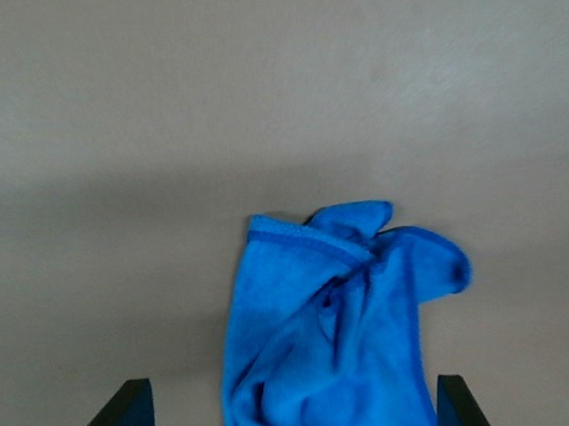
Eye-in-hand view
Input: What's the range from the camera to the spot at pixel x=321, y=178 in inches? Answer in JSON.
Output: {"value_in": 9.9}
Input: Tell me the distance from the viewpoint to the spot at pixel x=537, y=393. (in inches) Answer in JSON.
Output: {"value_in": 10.7}
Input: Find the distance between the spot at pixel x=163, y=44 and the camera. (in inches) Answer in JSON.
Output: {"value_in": 9.5}
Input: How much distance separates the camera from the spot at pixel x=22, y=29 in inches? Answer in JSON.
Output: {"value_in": 9.5}
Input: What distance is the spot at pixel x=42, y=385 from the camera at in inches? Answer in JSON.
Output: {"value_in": 10.7}
